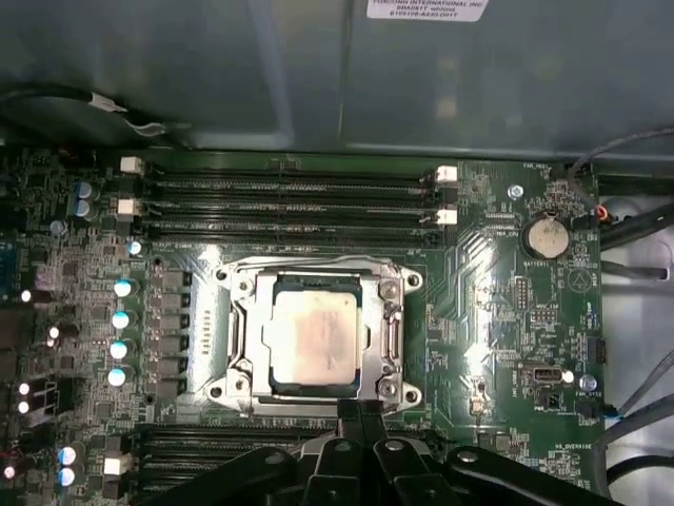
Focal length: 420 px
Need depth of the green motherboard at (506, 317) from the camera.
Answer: about 0.206 m
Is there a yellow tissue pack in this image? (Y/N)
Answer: N
